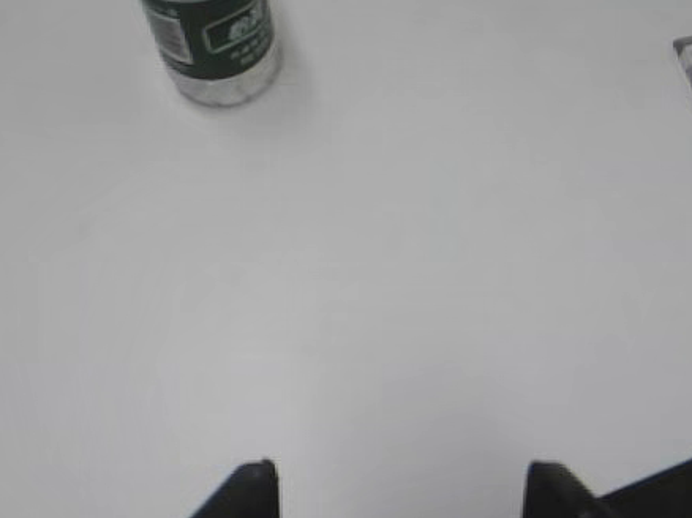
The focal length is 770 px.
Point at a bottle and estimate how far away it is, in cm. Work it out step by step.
Pixel: (204, 5)
Endpoints: (155, 37), (269, 12)
Size in pixels = √((269 - 155)² + (37 - 12)²) = 117 px
Physical size ≈ 5.4 cm
Distance from the camera = focal length · physical size / size in pixels = 770 · 5.4 / 117 = 35.5 cm
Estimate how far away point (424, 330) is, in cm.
36.0
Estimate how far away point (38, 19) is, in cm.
42.8
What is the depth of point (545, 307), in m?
0.364
